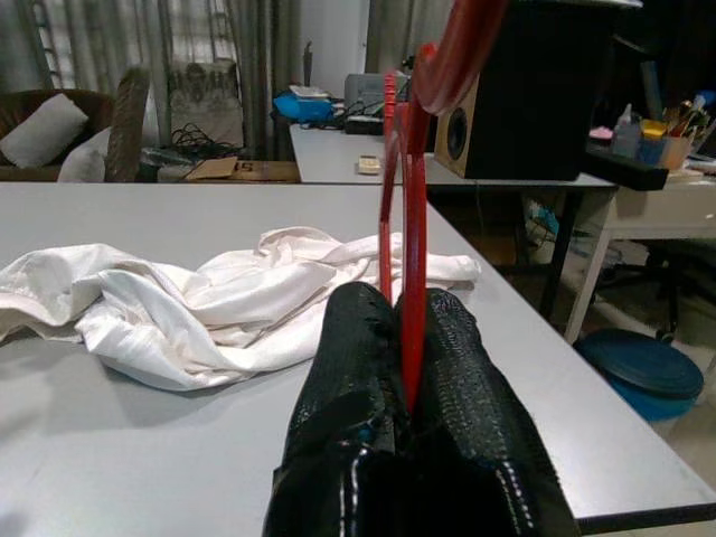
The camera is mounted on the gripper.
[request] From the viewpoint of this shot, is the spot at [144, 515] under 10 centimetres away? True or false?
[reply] false
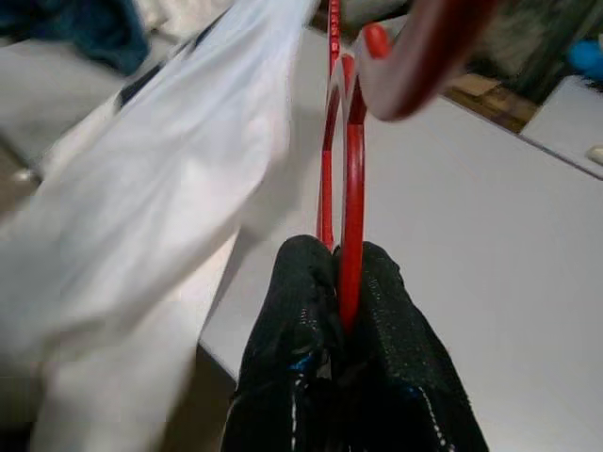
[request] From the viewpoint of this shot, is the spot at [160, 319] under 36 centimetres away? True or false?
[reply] true
